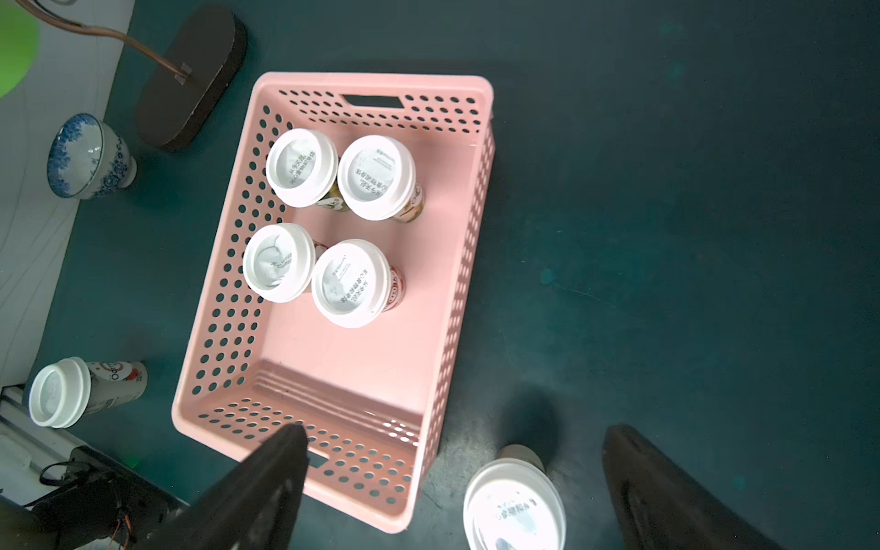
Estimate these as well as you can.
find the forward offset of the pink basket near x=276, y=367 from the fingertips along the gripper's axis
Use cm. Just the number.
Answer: 21.6
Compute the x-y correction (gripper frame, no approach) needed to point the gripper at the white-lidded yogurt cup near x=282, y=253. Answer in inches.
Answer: left by 6.4 and down by 1.3
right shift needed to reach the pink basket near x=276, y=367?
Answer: No.
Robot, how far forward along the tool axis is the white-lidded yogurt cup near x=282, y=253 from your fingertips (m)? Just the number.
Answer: 0.210
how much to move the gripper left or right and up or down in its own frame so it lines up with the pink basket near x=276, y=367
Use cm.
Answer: left by 20.6 and down by 17.4
